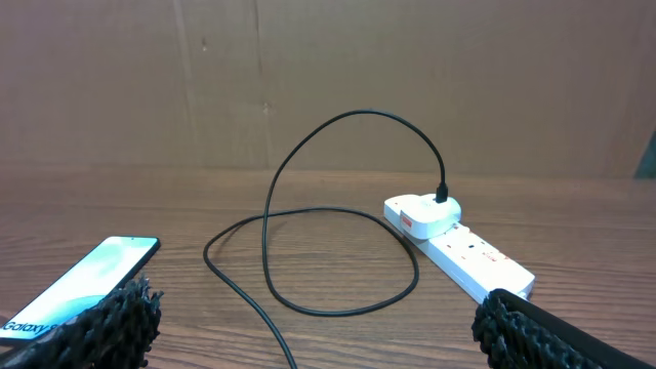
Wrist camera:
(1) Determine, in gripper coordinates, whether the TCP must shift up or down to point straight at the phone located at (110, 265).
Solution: Down
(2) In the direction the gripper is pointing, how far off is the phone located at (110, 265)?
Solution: 23.3 centimeters
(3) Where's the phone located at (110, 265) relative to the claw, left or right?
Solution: Left
